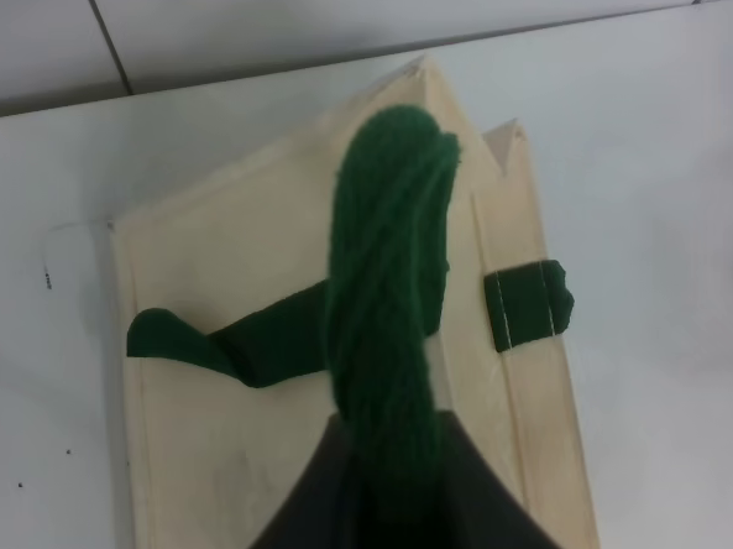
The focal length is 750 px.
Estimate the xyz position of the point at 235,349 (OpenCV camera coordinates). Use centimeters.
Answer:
(-6.9, 4.0, 39.7)

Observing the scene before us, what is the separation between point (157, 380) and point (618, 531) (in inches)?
10.90

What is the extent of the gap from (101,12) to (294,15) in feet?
0.376

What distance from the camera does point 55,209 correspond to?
465mm

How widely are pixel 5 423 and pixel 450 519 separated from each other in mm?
412

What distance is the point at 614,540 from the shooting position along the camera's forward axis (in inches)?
16.72

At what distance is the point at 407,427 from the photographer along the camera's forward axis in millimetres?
91

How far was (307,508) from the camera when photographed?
91 mm

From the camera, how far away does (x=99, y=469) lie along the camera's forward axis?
1.417 feet

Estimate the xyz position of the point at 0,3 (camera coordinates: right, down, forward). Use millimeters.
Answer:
(-202, -150, 420)

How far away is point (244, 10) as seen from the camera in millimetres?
465

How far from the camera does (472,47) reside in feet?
1.658

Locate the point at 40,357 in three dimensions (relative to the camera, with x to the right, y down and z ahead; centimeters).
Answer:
(-19.1, 4.9, 44.4)

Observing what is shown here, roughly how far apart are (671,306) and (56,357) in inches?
14.65

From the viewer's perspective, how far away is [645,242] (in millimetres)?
475

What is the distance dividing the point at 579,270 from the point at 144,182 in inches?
10.88

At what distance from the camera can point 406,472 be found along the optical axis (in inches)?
3.65

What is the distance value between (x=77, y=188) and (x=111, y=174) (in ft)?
0.073
